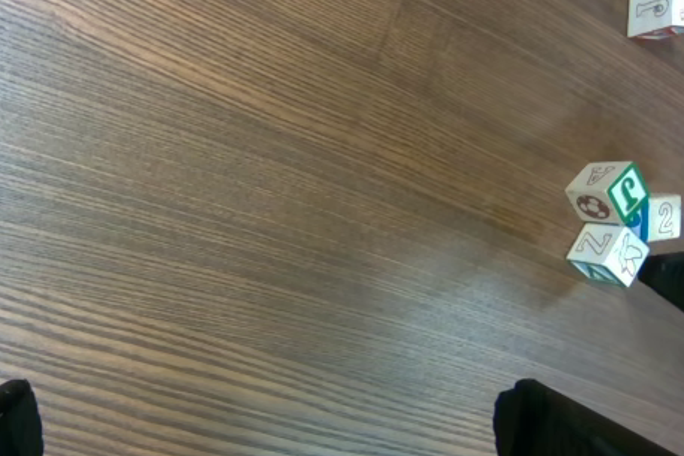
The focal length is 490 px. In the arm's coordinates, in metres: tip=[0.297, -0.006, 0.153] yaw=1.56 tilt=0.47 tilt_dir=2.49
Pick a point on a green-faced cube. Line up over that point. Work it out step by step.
Green-faced cube: pixel (608, 253)
Going straight down, the gripper lands at: (179, 271)
Error right in the picture ≈ 0.269 m
Error up in the picture ≈ 0.007 m
Picture right, in the arm's axes = (cos(yaw), sin(yaw)) = (cos(1.56), sin(1.56)) = (0.011, 1.000)
Picture up, in the arm's axes = (-sin(yaw), cos(yaw)) = (-1.000, 0.011)
Move = error right × picture right + error up × picture up = 0.269 × (0.011, 1.000) + 0.007 × (-1.000, 0.011) = (-0.004, 0.269) m
Target = tip + move = (0.297, -0.006) + (-0.004, 0.269) = (0.293, 0.263) m
Distance to move = √((-0.004)² + 0.269²) = 0.269 m
Lined up to begin with (within 0.02 m)? 0.269 ≥ 0.02, so no
